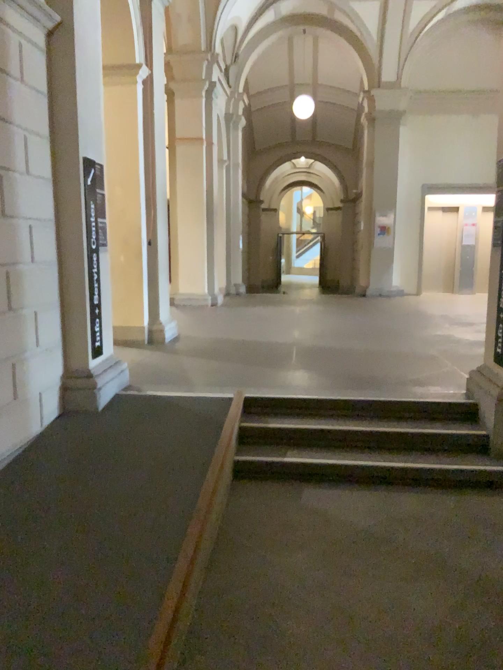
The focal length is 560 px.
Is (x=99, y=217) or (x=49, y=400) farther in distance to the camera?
(x=99, y=217)

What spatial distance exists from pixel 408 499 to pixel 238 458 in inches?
47.5

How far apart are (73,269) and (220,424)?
1.59m

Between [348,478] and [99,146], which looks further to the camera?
[99,146]

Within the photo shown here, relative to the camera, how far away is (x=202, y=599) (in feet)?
8.31

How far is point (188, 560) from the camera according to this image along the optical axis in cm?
240

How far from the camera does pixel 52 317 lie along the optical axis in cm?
397

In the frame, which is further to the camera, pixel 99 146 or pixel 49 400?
pixel 99 146

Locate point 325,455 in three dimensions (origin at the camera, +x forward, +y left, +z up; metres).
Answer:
(4.00, -0.53, -0.91)

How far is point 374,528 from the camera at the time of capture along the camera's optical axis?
3164 millimetres

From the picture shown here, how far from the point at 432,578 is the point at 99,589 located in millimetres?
1554

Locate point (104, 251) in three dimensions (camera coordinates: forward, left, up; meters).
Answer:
(4.47, 1.16, 0.61)

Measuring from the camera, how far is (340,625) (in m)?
2.36

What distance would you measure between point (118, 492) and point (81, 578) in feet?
2.30

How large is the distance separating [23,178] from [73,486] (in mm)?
1900

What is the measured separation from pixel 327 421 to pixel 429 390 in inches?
36.7

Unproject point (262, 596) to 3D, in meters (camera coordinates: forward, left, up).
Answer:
(2.56, -0.05, -1.23)

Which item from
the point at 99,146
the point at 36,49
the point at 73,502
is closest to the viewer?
the point at 73,502

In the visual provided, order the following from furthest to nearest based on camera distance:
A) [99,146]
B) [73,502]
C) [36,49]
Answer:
[99,146]
[36,49]
[73,502]

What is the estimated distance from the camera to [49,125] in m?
3.92

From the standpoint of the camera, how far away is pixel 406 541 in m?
3.03

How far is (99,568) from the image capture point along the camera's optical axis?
7.87 feet

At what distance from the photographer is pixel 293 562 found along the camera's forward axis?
283 cm
